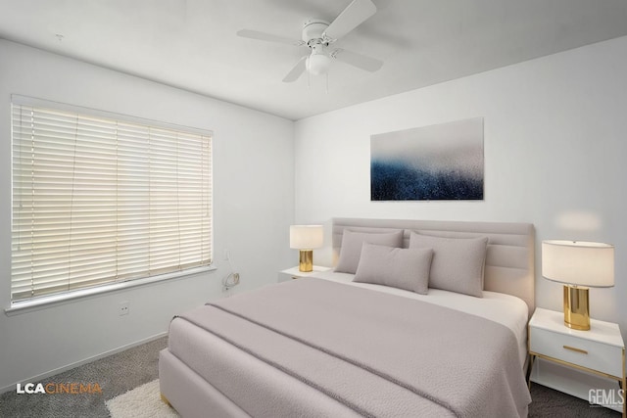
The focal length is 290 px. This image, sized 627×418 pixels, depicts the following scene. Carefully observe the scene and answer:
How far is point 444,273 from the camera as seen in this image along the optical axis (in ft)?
8.13

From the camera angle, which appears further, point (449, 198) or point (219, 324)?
point (449, 198)

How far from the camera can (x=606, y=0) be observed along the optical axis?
5.62 ft

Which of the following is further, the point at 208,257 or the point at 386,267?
the point at 208,257

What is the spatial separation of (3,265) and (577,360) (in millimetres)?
3993

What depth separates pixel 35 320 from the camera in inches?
88.4

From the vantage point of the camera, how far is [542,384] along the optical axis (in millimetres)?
2203

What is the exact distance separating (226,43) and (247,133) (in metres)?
1.58

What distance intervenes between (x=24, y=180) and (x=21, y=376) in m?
1.45

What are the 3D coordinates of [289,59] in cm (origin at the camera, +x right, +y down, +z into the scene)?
(-20, -123, 242)

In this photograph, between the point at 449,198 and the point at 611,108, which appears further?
the point at 449,198

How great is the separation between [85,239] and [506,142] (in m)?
3.73

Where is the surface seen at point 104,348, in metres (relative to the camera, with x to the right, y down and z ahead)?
(-1.83, 1.23, 2.58)

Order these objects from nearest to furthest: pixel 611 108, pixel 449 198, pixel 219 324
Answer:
pixel 219 324, pixel 611 108, pixel 449 198

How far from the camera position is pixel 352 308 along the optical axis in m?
2.04

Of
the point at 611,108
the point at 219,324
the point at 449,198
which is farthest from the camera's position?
the point at 449,198

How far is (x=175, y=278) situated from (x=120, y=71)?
203 cm

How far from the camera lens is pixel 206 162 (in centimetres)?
336

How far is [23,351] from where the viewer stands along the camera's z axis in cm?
219

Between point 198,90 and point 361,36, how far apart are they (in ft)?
6.13

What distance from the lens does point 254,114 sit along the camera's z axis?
3.79 meters

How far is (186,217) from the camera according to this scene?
10.5 feet

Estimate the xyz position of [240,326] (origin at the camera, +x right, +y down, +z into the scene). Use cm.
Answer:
(-44, 71, 179)
